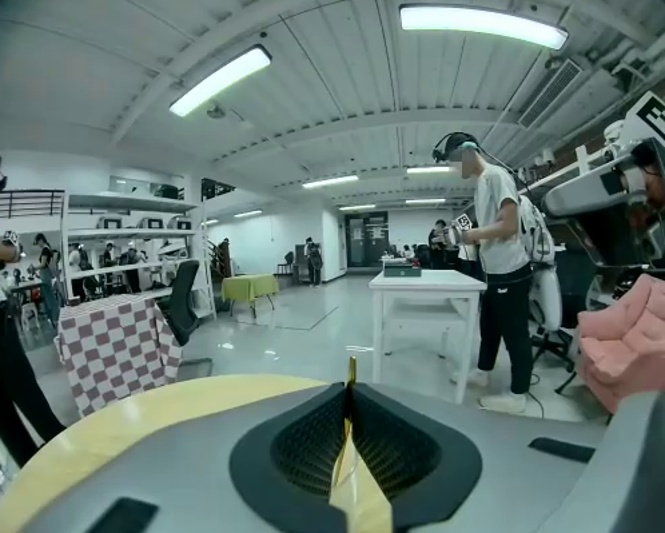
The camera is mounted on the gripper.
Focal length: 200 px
(1) Give me the range from the camera to the person at (498, 273). [meters] Number only.
Solution: 0.94
(2) i need the depth for the white table at (431, 286)
[meters] Number only.
Solution: 0.96
(3) Please estimate how far pixel (323, 238) lies from the person at (498, 273). [meters] Number only.
Solution: 4.54
(4) Could you work out the distance between the white table at (431, 286) and pixel (210, 362)? [meters] Number only.
Solution: 2.09
(5) If I'm looking through this camera, how far away is pixel (202, 311)? [meters] Number only.
Solution: 3.07
(6) Quick one: depth of pixel (323, 238)? [meters] Number only.
Solution: 5.26
(7) Quick one: depth of pixel (425, 218)? [meters] Number only.
Solution: 5.05
